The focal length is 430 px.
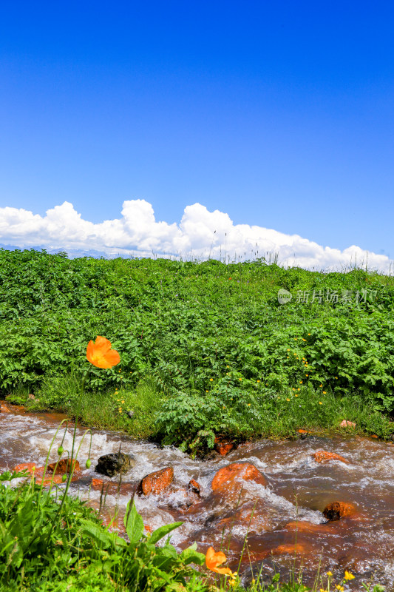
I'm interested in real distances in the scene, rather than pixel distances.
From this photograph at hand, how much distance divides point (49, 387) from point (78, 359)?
2.18 feet

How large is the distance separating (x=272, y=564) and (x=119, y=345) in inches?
185

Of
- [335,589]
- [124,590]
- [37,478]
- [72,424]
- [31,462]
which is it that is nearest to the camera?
[124,590]

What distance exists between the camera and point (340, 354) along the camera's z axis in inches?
269

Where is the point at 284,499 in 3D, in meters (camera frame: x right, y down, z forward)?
(0.94, 2.17, 4.57)

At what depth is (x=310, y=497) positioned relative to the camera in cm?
457

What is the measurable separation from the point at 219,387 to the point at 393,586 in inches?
131

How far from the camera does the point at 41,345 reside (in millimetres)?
7461

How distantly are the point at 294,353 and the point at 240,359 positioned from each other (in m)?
0.88

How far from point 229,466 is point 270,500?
2.21ft

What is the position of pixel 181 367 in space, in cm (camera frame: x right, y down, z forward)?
(-25, 115, 689)

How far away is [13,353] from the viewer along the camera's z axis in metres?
7.36

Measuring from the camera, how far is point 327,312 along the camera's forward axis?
9.17 m

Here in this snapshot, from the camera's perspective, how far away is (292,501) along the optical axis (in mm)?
4527

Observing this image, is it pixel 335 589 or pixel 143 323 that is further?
pixel 143 323

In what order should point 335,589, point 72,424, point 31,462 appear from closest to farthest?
point 335,589
point 31,462
point 72,424

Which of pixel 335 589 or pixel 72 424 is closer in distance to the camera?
pixel 335 589

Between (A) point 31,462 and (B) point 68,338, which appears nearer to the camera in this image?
(A) point 31,462

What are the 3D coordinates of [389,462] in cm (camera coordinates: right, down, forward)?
(241, 209, 535)

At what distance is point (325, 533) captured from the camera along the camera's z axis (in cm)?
381

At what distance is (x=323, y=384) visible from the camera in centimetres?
692

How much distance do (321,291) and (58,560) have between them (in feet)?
34.8

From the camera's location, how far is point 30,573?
2070mm
